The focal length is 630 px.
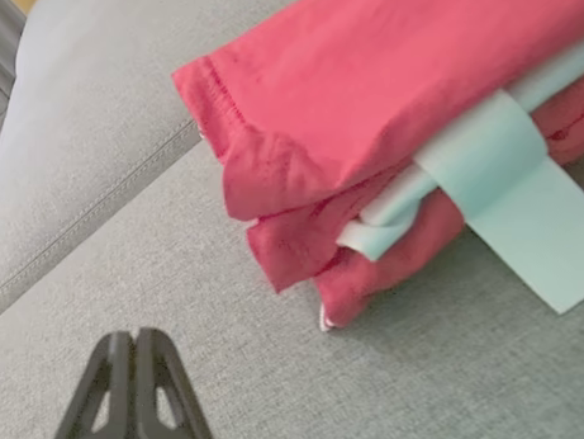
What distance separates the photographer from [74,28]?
3.675 ft

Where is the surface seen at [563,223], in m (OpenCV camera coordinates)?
(0.067, 0.002, 0.181)

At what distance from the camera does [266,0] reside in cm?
60.1

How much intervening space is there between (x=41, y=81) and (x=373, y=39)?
871 mm

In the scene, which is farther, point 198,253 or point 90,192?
point 90,192

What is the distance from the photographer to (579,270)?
17.8 cm

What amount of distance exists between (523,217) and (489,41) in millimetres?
45

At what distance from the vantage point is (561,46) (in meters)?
0.173

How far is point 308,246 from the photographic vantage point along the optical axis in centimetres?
19.1

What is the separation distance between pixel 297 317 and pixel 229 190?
6.2 centimetres

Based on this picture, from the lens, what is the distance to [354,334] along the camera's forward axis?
0.202 meters

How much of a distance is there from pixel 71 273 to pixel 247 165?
235 mm

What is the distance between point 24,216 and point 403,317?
0.501 metres

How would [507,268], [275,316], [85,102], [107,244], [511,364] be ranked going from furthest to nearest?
1. [85,102]
2. [107,244]
3. [275,316]
4. [507,268]
5. [511,364]

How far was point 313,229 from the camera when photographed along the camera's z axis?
190mm

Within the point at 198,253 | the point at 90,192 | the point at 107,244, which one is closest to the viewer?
the point at 198,253

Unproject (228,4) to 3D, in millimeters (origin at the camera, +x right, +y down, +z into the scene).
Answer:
(-64, -207, 636)

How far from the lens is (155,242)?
0.321 meters

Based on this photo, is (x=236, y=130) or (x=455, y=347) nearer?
(x=455, y=347)

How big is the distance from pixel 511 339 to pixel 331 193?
59 mm

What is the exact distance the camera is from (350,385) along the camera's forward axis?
7.44 inches

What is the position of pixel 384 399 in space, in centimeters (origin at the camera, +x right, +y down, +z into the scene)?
(2.5, 5.0, 18.0)

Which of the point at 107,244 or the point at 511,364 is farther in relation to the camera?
the point at 107,244
